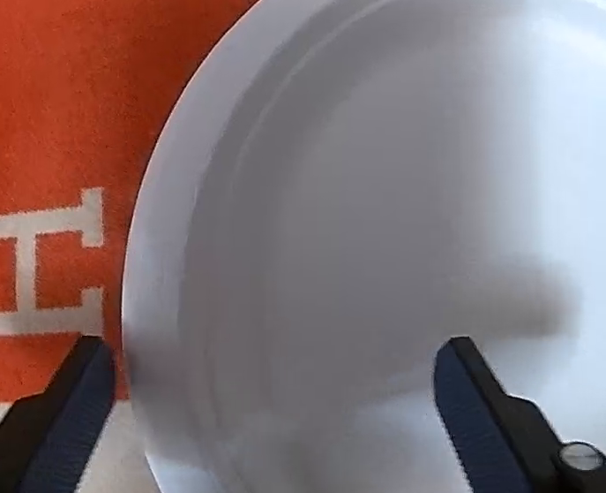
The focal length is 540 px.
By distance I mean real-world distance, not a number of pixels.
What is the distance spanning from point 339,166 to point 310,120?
0.047 feet

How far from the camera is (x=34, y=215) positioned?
5.42 inches

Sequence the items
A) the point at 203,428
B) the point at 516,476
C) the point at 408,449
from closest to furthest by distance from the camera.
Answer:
the point at 516,476 → the point at 203,428 → the point at 408,449

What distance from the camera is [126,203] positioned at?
0.462 feet

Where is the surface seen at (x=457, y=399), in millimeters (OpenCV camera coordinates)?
(32, 31, 104)

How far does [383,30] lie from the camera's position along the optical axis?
5.40 inches

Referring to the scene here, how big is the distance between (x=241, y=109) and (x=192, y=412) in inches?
2.89

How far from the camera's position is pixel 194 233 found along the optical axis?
0.125 m

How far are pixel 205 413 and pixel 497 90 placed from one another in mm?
118

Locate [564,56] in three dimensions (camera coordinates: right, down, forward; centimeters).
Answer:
(8.3, -5.7, 14.9)

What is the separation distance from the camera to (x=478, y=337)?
0.478 feet

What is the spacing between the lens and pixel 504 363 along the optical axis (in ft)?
0.482

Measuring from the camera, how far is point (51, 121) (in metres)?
0.139

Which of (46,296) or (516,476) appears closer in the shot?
(516,476)

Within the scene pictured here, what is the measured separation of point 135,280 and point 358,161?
0.065m

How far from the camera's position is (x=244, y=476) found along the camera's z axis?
0.128m

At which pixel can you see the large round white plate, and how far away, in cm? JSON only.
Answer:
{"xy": [458, 278], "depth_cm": 14.5}
